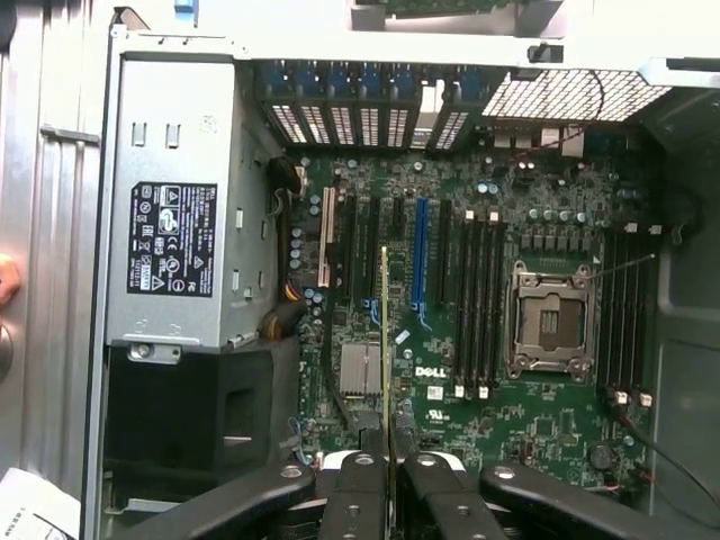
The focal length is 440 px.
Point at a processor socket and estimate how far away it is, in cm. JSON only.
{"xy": [551, 306], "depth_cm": 38.2}
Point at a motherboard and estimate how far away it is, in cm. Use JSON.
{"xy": [521, 272], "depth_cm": 38.6}
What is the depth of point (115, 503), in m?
0.26
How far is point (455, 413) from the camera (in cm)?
38.8
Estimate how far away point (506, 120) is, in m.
0.36
